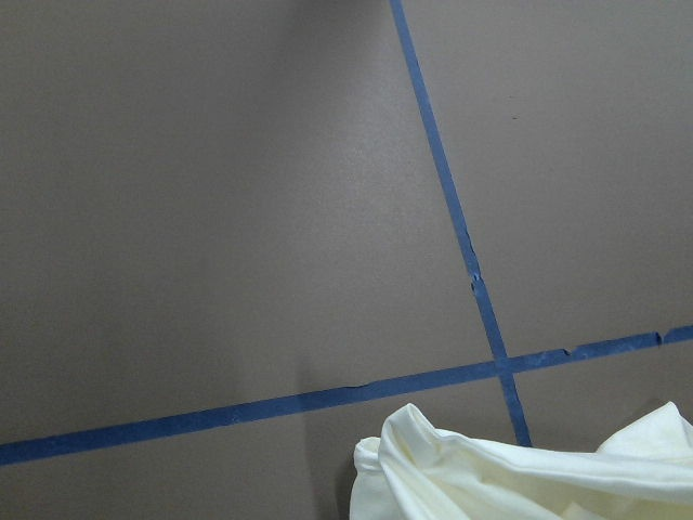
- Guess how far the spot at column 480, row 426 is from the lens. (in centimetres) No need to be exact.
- 30 cm.
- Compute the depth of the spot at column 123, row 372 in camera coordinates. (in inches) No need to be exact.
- 11 in.
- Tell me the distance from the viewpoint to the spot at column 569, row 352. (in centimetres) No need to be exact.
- 33 cm.
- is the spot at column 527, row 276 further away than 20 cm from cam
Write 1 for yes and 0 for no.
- 1
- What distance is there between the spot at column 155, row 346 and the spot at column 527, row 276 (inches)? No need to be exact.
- 10 in.
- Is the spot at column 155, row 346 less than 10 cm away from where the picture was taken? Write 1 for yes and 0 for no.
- 0
